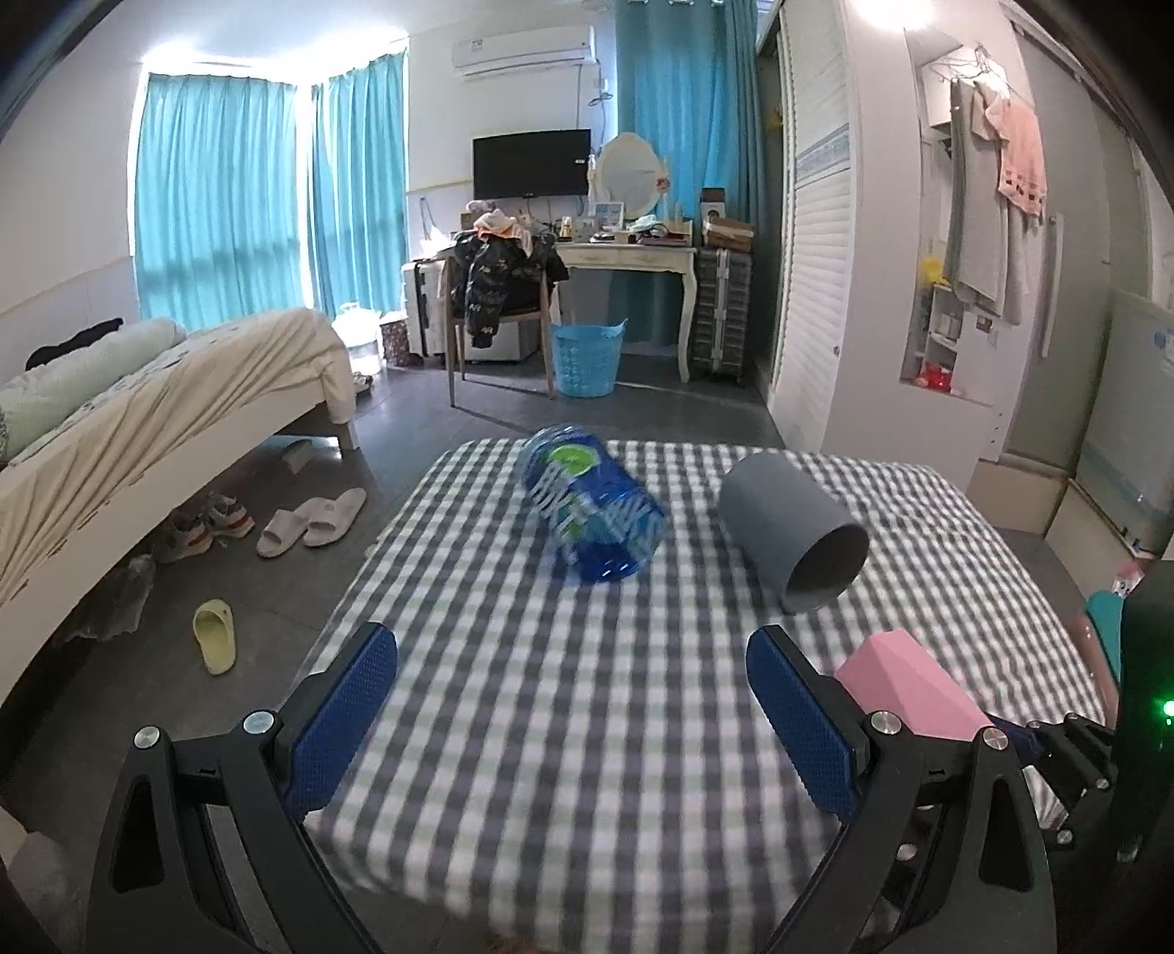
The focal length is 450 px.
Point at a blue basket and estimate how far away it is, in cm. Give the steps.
Position in the image: (585, 349)
Edge pixels: (588, 325), (593, 397)
Size in pixels = sqrt((593 - 588)^2 + (397 - 325)^2) = 72 px
Actual size: about 33.9 cm
Distance from the camera = focal length * actual size / size in pixels = 450 * 33.9 / 72 = 211.9 cm
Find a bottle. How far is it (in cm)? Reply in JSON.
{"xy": [605, 521], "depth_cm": 26.5}
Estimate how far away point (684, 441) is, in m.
1.707
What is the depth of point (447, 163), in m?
2.256
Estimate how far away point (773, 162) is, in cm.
178.0
